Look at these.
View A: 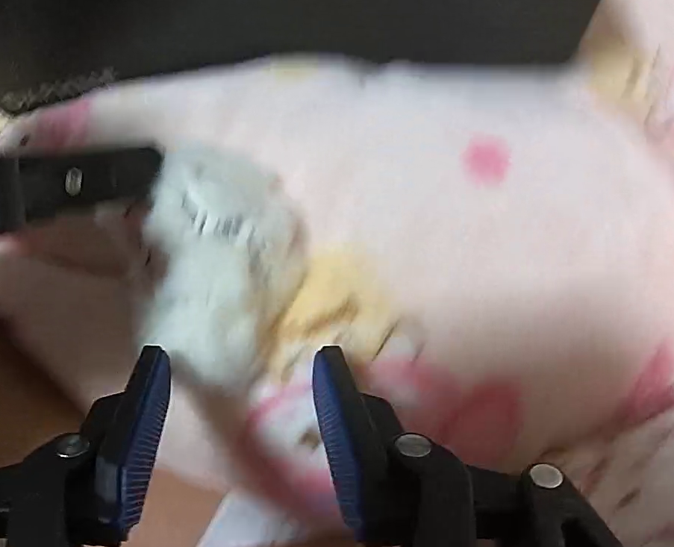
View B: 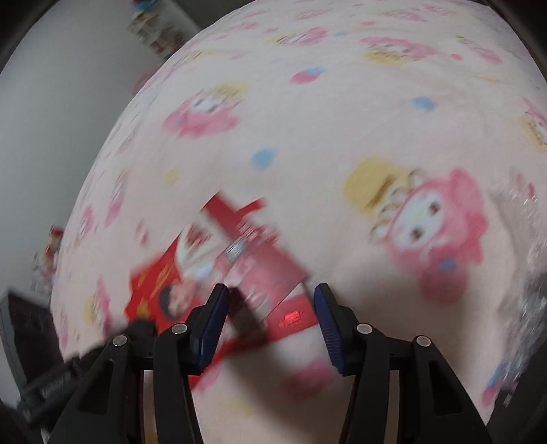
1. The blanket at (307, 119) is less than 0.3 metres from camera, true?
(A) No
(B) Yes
B
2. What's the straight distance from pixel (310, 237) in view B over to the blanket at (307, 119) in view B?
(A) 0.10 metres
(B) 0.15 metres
A
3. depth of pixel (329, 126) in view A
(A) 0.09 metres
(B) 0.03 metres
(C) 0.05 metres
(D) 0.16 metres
D
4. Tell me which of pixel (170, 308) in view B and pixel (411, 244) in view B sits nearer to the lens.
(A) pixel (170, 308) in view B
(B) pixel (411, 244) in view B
B
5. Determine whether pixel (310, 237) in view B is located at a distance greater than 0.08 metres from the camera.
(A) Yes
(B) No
A
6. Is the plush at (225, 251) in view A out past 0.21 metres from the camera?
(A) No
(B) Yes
A
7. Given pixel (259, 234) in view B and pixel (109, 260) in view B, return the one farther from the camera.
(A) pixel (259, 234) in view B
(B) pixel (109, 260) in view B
B
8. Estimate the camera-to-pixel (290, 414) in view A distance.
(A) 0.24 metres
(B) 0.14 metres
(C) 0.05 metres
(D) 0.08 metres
B
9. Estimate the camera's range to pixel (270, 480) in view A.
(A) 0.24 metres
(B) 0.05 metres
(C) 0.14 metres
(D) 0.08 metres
C
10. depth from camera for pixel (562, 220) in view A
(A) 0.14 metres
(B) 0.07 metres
A
